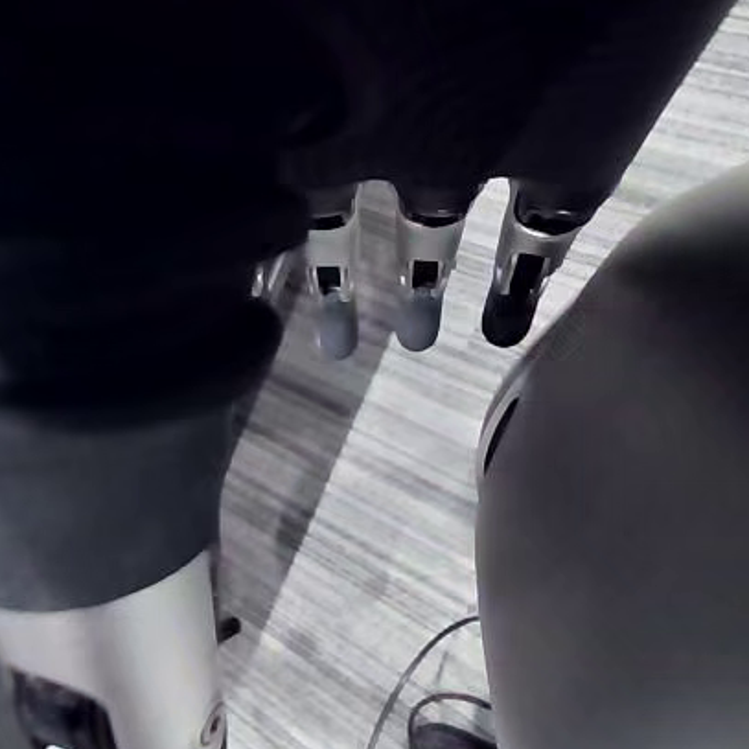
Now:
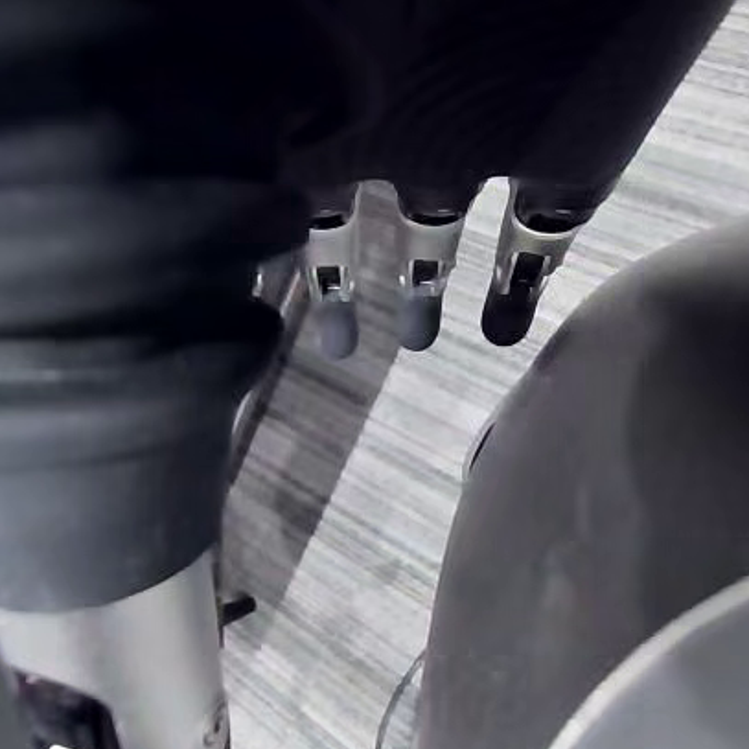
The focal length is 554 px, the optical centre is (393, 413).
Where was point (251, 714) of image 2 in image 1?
[239, 741]
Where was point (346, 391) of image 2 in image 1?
[329, 402]
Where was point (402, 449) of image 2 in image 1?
[386, 460]
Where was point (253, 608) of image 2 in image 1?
[238, 629]
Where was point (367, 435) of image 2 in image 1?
[350, 446]
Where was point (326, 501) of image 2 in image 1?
[311, 515]
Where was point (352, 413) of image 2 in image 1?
[335, 424]
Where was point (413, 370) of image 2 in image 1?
[397, 379]
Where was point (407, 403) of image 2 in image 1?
[392, 413]
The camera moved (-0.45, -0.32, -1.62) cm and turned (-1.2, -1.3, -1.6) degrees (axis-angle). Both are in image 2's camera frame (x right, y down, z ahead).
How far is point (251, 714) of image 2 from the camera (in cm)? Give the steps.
Match in image 1: (239, 741)
Lens distortion: small
With the camera's turn undone = (239, 741) rotated by (1.2, 1.3, 1.6) degrees = (245, 719)
Disparity in x = 245 - 251 = -6 px, too small to triangulate
Depth ≈ 75.5 cm
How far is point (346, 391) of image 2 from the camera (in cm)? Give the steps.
Match in image 1: (329, 402)
Lens distortion: small
With the camera's turn undone = (329, 402) rotated by (1.2, 1.3, 1.6) degrees = (342, 389)
Disparity in x = 342 - 346 = -4 px, too small to triangulate
Depth ≈ 70.2 cm
